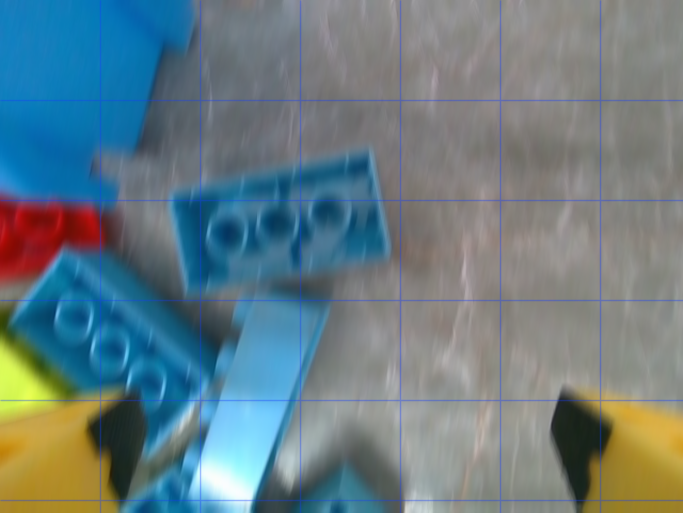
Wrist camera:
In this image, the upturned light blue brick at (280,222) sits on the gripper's left.
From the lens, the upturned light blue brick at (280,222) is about 12.9 cm away.
